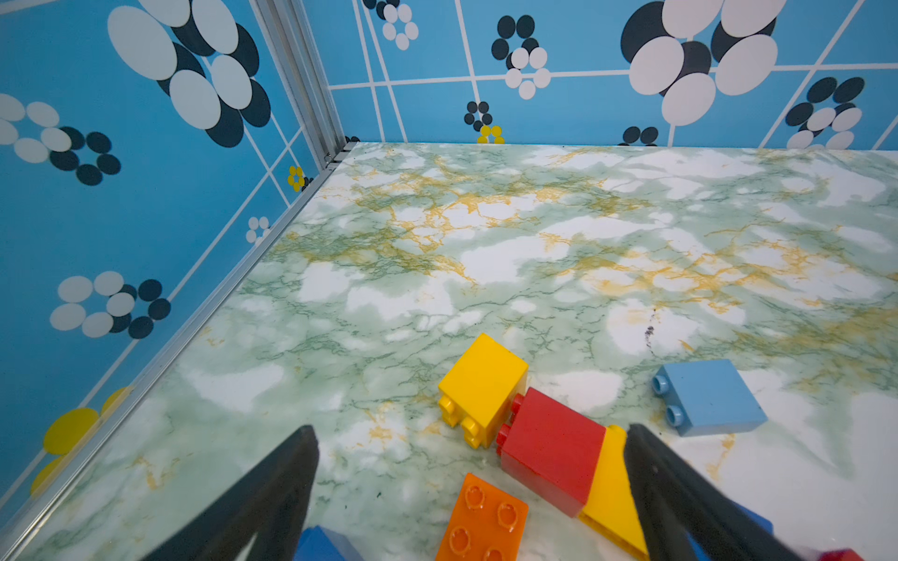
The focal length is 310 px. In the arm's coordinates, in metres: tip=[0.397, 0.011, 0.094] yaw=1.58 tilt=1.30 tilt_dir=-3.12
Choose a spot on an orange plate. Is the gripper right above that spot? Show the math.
Orange plate: pixel (485, 519)
Going straight down, the gripper lands at: (471, 504)
Gap right in the picture ≈ 0.006 m
Gap up in the picture ≈ -0.005 m
Picture right, in the arm's axes = (cos(yaw), sin(yaw)) = (cos(1.58), sin(1.58)) = (-0.009, 1.000)
Picture up, in the arm's axes = (-sin(yaw), cos(yaw)) = (-1.000, -0.009)
Move = gap right × picture right + gap up × picture up = 0.006 × (-0.009, 1.000) + (-0.005) × (-1.000, -0.009) = (0.005, 0.006) m
Target = tip + move = (0.397, 0.011) + (0.005, 0.006) = (0.402, 0.017) m
Distance to move = √(0.005² + 0.006²) = 0.008 m
Lined up (within 0.02 m)? 0.008 < 0.02, so yes
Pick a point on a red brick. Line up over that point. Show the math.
Red brick: pixel (553, 447)
Going straight down, the gripper lands at: (471, 504)
Gap right in the picture ≈ 0.038 m
Gap up in the picture ≈ 0.016 m
Picture right, in the arm's axes = (cos(yaw), sin(yaw)) = (cos(1.58), sin(1.58)) = (-0.009, 1.000)
Picture up, in the arm's axes = (-sin(yaw), cos(yaw)) = (-1.000, -0.009)
Move = gap right × picture right + gap up × picture up = 0.038 × (-0.009, 1.000) + 0.016 × (-1.000, -0.009) = (-0.016, 0.038) m
Target = tip + move = (0.397, 0.011) + (-0.016, 0.038) = (0.381, 0.049) m
Distance to move = √((-0.016)² + 0.038²) = 0.041 m
Lined up to begin with (within 0.02 m)? 0.041 ≥ 0.02, so no
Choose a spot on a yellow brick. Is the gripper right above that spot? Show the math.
Yellow brick: pixel (483, 384)
Going straight down, the gripper lands at: (471, 504)
Gap right in the picture ≈ 0.008 m
Gap up in the picture ≈ 0.044 m
Picture right, in the arm's axes = (cos(yaw), sin(yaw)) = (cos(1.58), sin(1.58)) = (-0.009, 1.000)
Picture up, in the arm's axes = (-sin(yaw), cos(yaw)) = (-1.000, -0.009)
Move = gap right × picture right + gap up × picture up = 0.008 × (-0.009, 1.000) + 0.044 × (-1.000, -0.009) = (-0.044, 0.008) m
Target = tip + move = (0.397, 0.011) + (-0.044, 0.008) = (0.353, 0.019) m
Distance to move = √((-0.044)² + 0.008²) = 0.045 m
Lined up (within 0.02 m)? 0.045 ≥ 0.02, so no
